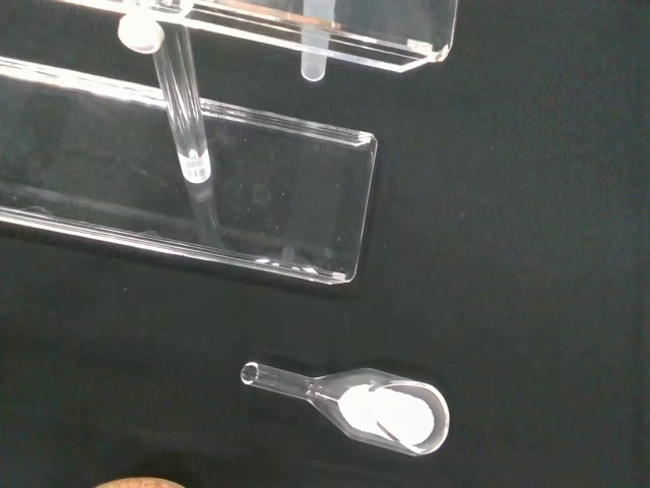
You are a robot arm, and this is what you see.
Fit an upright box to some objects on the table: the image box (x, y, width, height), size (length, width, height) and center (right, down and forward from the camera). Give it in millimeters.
clear glass scoop: [241, 362, 209, 93]; [106, 34, 16]; [10, 79, 315] mm

